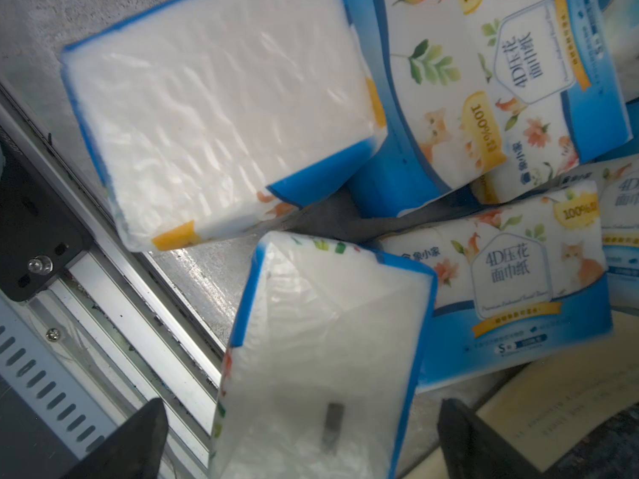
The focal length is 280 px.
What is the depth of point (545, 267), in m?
0.172
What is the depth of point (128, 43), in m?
0.087
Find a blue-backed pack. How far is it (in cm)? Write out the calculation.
Pixel: (326, 346)
Edge pixels: (226, 355), (411, 400)
Size in pixels = √((411 − 226)² + (400 − 355)²) = 190 px
Real size ≈ 6.7 cm
Distance = focal length × real size ÷ size in pixels = 280 × 6.7 ÷ 190 = 9.9 cm
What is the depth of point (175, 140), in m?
0.090
